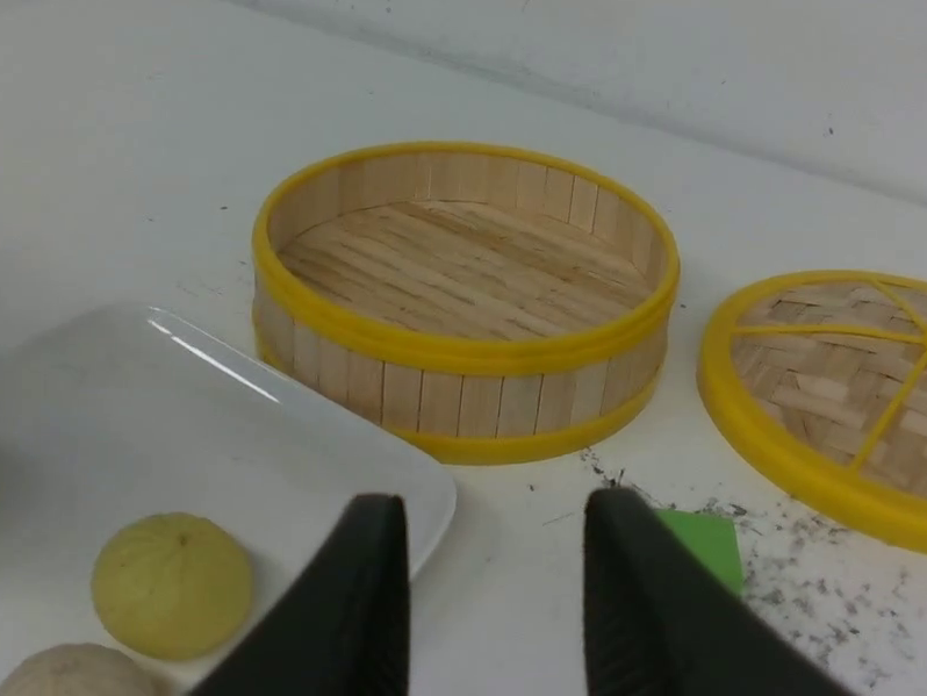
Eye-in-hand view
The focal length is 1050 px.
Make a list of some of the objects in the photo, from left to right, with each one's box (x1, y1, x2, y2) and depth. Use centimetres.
1. yellow round dumpling: [92, 514, 253, 661], 36.2 cm
2. round bamboo steamer basket: [252, 142, 680, 464], 55.7 cm

